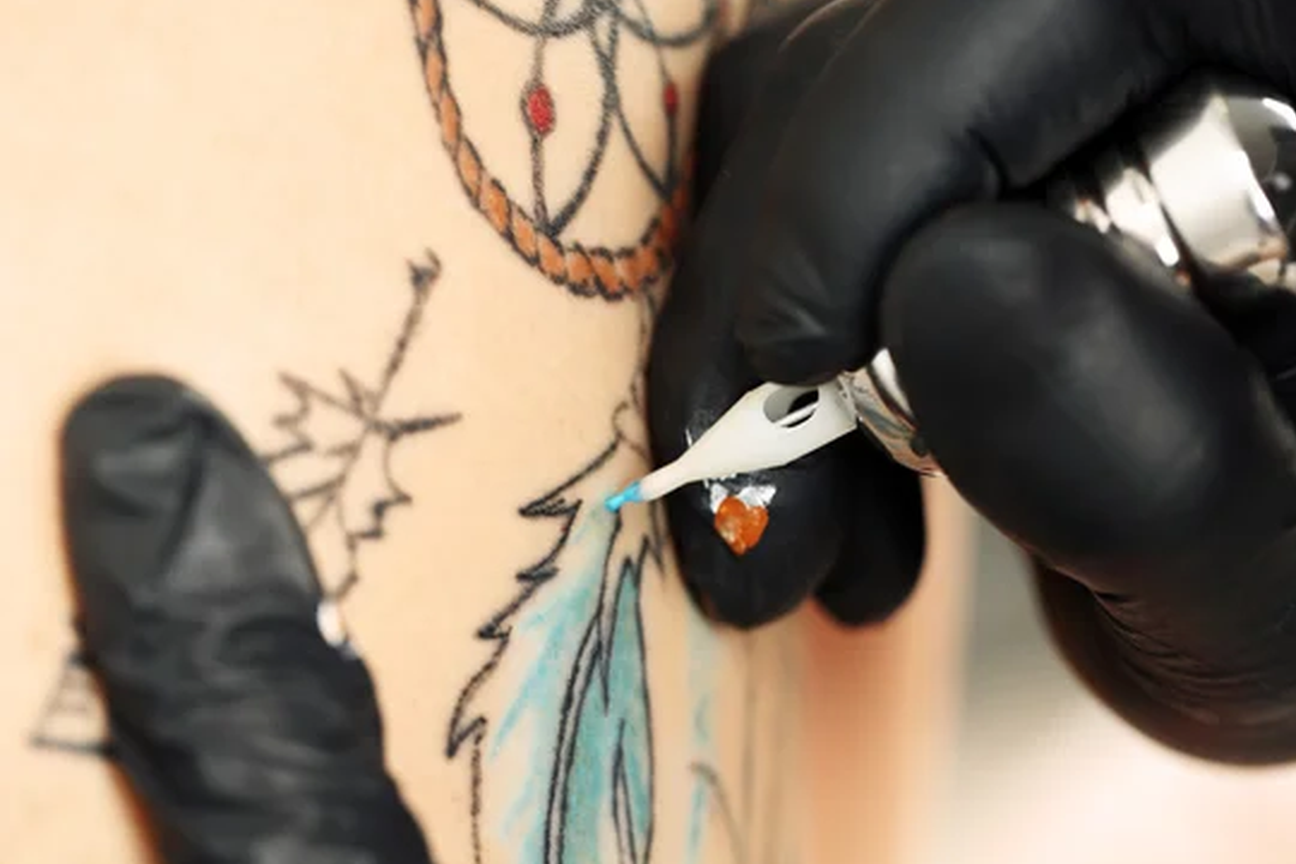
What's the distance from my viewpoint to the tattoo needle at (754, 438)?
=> Looks like 256 mm.
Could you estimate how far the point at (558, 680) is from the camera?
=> About 247 mm from the camera.
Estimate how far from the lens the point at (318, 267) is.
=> The camera is 215 mm from the point at (318, 267).
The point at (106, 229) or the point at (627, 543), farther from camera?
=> The point at (627, 543) is deeper.
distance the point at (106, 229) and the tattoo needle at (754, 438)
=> It comes to 93 mm.
